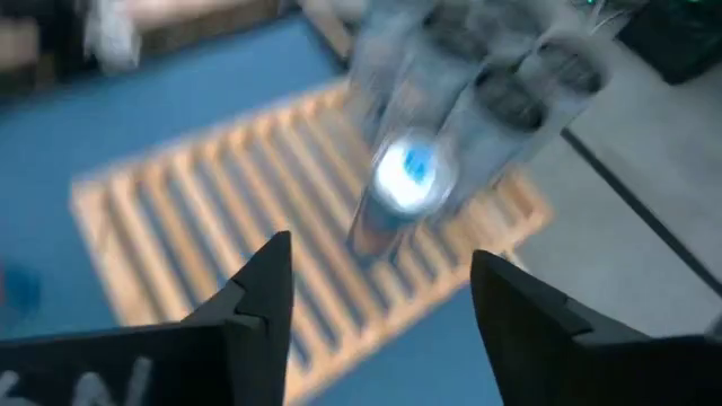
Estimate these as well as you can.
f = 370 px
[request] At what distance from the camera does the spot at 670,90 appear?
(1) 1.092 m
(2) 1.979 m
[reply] 2
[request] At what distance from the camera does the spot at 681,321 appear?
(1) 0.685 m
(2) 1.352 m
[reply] 2
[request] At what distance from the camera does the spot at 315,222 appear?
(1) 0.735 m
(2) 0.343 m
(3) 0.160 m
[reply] 2
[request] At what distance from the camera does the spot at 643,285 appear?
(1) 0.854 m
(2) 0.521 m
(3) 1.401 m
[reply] 3
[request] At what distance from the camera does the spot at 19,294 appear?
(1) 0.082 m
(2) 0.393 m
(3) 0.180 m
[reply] 2
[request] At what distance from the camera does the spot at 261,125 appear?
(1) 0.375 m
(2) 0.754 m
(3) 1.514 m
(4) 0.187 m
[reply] 1
